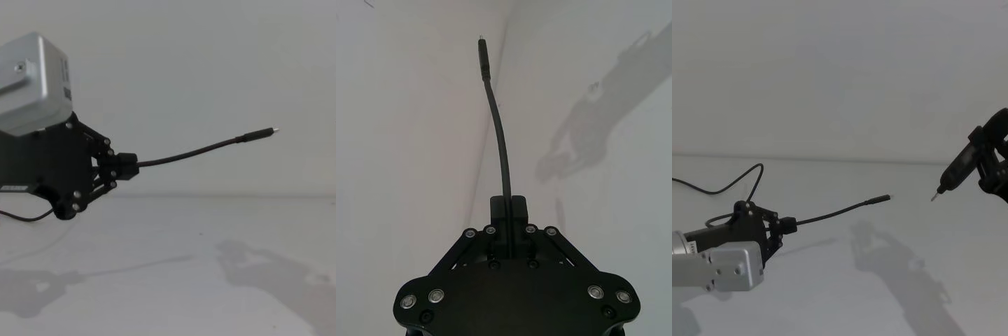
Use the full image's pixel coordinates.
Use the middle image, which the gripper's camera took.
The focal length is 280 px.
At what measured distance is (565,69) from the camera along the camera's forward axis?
0.528 meters

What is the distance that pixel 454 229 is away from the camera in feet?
1.932

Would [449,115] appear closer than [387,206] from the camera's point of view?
No

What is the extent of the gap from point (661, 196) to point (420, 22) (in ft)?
2.348

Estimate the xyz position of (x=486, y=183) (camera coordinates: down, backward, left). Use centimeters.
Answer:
(3.5, -61.9, 4.0)

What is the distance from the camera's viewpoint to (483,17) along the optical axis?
2.879 feet

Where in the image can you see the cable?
[499,134]

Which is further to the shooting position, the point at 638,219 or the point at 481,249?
the point at 638,219

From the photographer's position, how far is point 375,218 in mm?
496

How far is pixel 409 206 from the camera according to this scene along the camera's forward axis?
0.548 m

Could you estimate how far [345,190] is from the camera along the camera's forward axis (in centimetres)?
48.1

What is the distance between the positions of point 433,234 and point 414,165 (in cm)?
15.3

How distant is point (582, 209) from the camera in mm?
362

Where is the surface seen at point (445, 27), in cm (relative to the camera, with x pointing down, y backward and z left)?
(-40.2, -77.7, 16.7)

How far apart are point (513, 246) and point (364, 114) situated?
0.531m

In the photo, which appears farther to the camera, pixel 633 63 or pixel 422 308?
pixel 633 63

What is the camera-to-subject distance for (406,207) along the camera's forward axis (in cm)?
54.2

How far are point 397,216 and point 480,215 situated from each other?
0.165 m
